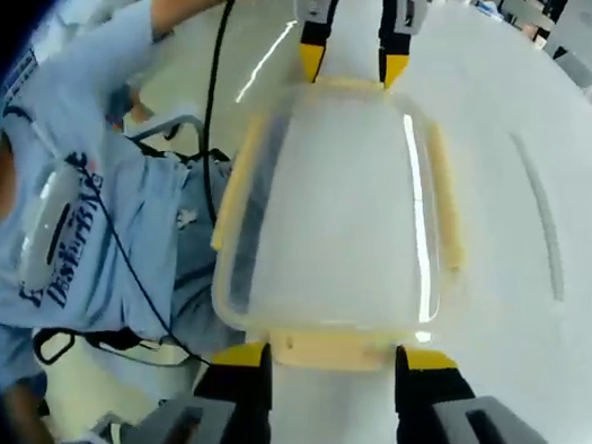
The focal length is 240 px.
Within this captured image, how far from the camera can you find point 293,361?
4.40 inches

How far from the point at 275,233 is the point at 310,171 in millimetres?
51

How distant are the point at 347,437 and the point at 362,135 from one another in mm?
216

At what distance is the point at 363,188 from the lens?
0.515 ft

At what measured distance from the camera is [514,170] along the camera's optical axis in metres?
0.154

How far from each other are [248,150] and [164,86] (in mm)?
1966

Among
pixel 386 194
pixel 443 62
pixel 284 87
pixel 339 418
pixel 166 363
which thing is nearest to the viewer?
pixel 339 418

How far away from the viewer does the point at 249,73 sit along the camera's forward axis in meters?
1.368

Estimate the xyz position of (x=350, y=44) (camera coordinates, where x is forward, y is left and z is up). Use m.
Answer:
(0.255, -0.061, 0.249)

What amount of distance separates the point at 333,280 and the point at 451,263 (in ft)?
0.249

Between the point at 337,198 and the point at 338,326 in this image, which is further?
the point at 337,198

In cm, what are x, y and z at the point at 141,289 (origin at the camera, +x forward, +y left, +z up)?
(27.8, 22.6, -8.7)

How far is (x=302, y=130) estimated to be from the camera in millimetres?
184

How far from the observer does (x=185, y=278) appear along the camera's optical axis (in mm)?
309

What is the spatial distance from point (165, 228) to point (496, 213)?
0.396m

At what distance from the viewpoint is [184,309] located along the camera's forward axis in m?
0.306

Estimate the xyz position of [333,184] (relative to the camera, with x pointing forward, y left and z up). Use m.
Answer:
(0.161, -0.025, 0.026)

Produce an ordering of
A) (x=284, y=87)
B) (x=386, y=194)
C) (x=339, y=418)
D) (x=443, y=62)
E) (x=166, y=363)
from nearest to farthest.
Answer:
(x=339, y=418)
(x=386, y=194)
(x=284, y=87)
(x=443, y=62)
(x=166, y=363)

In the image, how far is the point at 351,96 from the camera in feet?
0.650

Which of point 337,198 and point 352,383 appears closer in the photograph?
point 352,383

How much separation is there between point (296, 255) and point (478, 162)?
177mm

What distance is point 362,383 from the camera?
0.108 metres

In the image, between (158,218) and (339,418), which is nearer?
(339,418)
